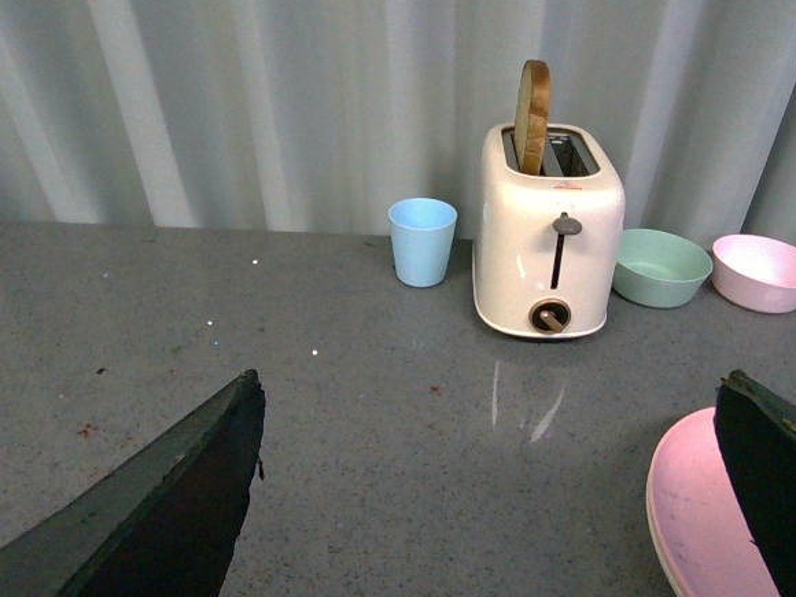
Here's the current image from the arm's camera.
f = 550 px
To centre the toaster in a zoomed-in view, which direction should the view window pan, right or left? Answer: Right.
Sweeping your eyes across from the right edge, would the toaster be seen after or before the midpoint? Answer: Before.
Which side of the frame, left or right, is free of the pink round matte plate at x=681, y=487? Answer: Left.
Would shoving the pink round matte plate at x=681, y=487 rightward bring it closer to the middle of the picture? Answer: No.
